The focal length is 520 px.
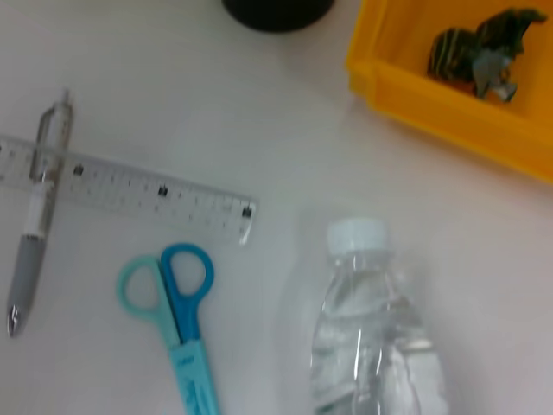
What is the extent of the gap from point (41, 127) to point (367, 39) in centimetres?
20.0

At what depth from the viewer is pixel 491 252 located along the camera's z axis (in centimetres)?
28.6

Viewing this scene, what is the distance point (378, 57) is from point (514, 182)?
0.107 metres

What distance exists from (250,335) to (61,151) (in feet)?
0.509

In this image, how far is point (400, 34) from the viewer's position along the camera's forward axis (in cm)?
29.2

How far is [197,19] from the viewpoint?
0.340 m

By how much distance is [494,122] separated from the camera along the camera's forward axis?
0.241 metres

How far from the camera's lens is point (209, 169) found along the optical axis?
30.8 cm

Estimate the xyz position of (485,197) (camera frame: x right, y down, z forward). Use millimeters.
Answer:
(113, -6, 295)

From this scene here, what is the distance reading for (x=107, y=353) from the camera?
0.281 meters

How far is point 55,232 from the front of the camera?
0.301 meters

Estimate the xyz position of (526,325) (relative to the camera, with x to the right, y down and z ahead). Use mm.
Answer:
(127, 61, 274)

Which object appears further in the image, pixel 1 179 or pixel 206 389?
pixel 1 179

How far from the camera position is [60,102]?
32.4cm

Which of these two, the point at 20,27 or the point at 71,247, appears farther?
the point at 20,27

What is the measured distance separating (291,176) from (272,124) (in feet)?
0.118

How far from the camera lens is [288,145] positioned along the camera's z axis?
31.0 centimetres

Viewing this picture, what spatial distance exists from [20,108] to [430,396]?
286 mm

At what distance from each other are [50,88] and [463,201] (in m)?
0.258

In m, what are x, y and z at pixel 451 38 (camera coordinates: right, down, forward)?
(0.093, -0.094, 0.291)

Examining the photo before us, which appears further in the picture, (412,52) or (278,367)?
(412,52)
